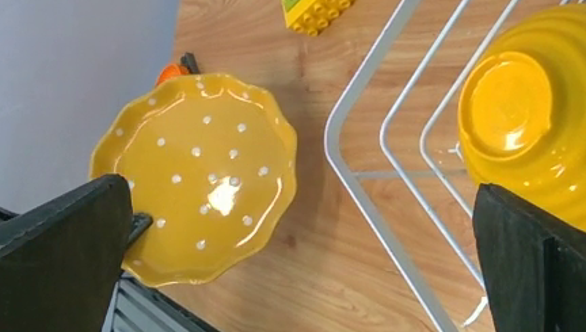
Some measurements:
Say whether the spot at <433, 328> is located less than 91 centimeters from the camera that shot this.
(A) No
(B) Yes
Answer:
(B) Yes
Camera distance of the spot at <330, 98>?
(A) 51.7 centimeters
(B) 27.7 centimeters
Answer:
(A) 51.7 centimeters
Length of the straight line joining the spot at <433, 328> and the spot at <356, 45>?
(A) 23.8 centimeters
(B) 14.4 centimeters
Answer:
(A) 23.8 centimeters
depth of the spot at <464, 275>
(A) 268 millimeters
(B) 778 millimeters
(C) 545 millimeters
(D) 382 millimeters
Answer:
(D) 382 millimeters
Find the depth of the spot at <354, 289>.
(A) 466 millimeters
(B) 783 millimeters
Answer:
(A) 466 millimeters
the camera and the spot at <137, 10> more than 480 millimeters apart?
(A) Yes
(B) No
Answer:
(A) Yes
